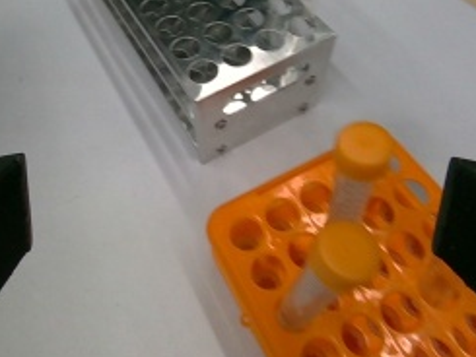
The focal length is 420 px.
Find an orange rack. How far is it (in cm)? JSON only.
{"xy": [412, 321], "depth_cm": 19.6}
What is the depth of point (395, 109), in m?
0.31
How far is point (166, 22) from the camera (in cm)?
28.4
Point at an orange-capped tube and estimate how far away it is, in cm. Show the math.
Location: (364, 144)
Endpoints: (335, 169), (383, 173)
Size in the image = sqrt((383 - 335)^2 + (173 - 169)^2) = 48 px
Actual size: about 1.7 cm
Depth = focal length * actual size / size in the image = 420 * 1.7 / 48 = 14.9 cm
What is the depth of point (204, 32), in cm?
27.3
